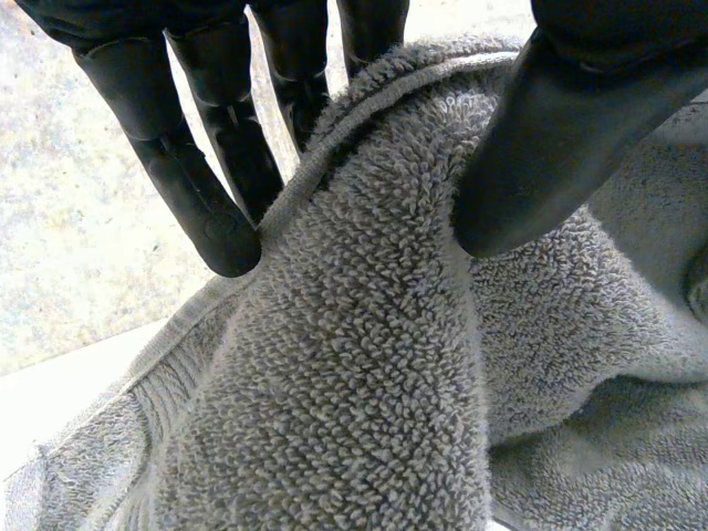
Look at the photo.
Distance between the point at column 8, row 149 and the point at column 114, row 254 please
Answer in centimetres. ~16.4 centimetres
Camera distance of the point at column 97, row 229? Answer in centimetres. ~55.7 centimetres
The point at column 73, row 83 — depth? Answer in centimetres. ~51.2 centimetres
The point at column 114, row 254 nearer to the lens than the point at column 235, row 169? Return a boolean. False
